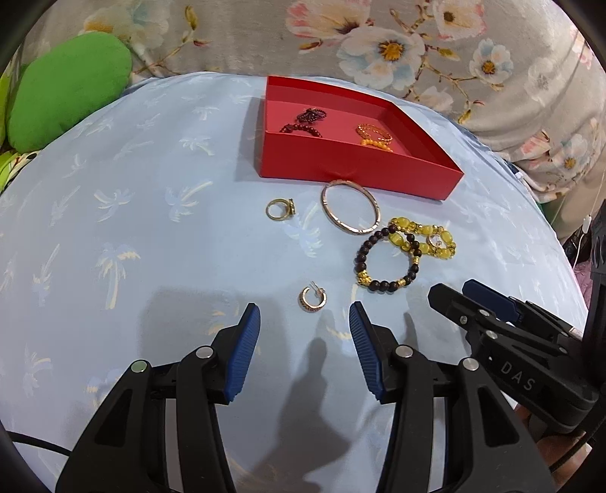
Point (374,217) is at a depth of 212 mm.
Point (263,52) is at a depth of 395 mm.
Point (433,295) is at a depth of 139 mm.
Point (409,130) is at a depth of 323 mm.
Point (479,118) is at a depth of 489 mm.
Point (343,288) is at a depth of 163 mm.
